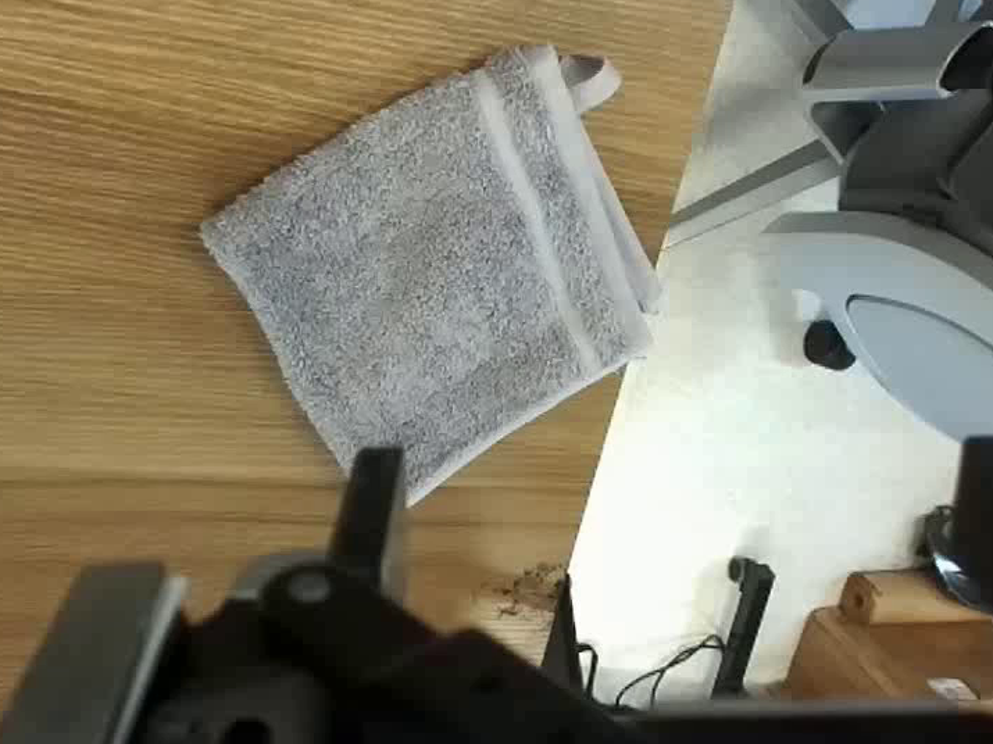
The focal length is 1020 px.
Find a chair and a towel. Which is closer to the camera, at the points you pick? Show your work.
Chair: at (945, 344), depth: about 67.5 cm
Towel: at (445, 263), depth: about 46.2 cm
Depths: 46.2 < 67.5
Answer: towel
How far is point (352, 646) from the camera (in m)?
0.102
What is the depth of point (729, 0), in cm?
46.6
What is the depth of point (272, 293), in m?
0.453
